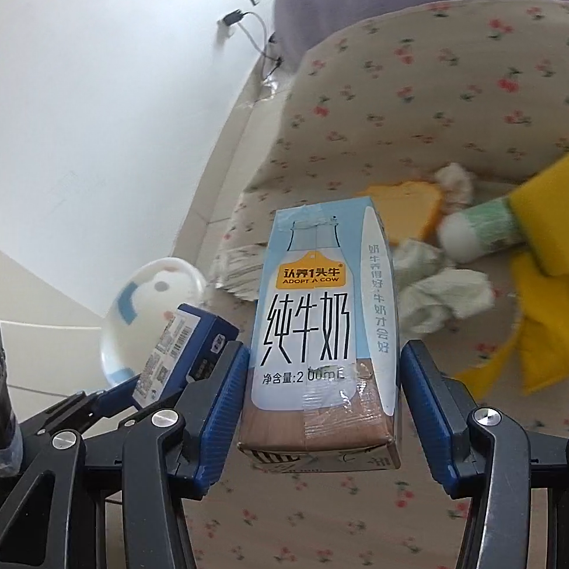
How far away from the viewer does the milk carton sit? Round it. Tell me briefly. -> Somewhere near 12 cm.
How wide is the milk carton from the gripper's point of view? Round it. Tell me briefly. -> I'd estimate 5 cm.
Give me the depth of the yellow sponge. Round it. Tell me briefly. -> The depth is 18 cm.
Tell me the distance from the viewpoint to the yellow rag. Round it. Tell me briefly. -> 17 cm from the camera.
